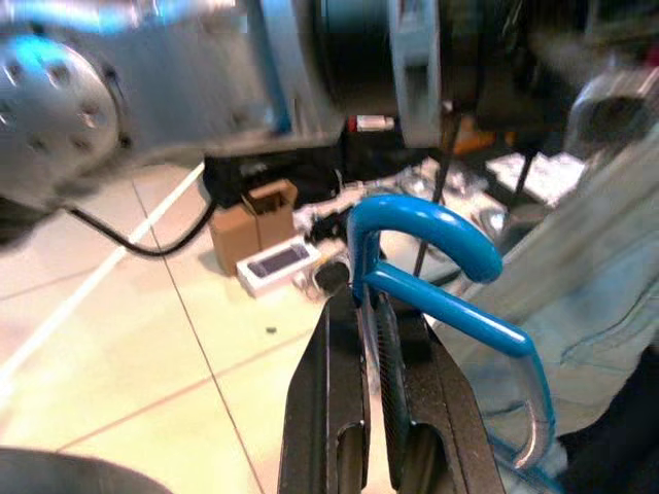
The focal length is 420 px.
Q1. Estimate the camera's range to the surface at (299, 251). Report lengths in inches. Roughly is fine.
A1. Approximately 45 in.

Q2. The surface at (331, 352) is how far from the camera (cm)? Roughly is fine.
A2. Approximately 8 cm.

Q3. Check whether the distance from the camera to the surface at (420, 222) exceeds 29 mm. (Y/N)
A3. Y.

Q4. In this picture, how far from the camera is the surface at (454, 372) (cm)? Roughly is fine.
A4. Approximately 7 cm.

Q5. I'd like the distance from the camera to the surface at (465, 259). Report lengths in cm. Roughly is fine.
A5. Approximately 7 cm.

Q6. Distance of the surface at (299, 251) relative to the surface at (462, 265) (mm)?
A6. Approximately 1068 mm.

